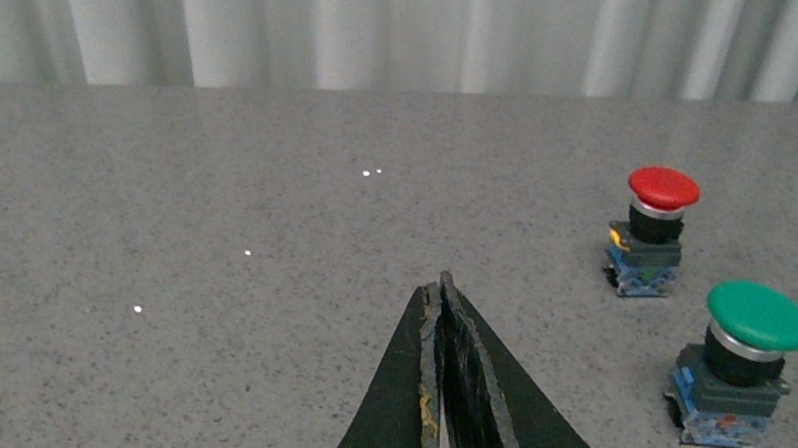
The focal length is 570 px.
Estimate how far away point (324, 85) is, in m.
0.657
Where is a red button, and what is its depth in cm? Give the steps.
Pixel: (664, 189)
Edges: (632, 188), (698, 188)
Span in the image = 698 − 632 = 66 px
Physical span ≈ 3.6 cm
Distance = focal length × physical span / span in the image = 570 × 3.6 / 66 = 31.1 cm
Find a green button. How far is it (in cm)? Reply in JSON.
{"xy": [755, 312], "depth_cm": 23.8}
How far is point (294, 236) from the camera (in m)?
0.409
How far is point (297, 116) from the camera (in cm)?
59.5
